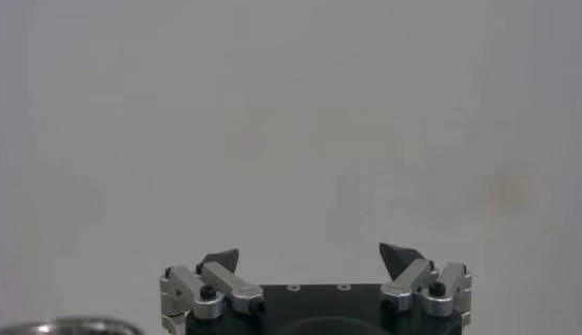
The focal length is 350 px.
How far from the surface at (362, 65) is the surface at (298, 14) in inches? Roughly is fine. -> Around 4 in
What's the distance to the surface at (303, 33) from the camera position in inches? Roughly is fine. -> Around 19 in
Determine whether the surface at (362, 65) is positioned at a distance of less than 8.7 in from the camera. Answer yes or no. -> No
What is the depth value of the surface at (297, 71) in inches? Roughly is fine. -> Around 20 in
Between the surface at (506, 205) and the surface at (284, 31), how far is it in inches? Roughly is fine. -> Around 16 in
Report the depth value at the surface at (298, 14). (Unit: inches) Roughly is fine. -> Around 19 in
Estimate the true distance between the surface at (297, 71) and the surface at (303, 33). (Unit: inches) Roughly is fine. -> Around 2 in
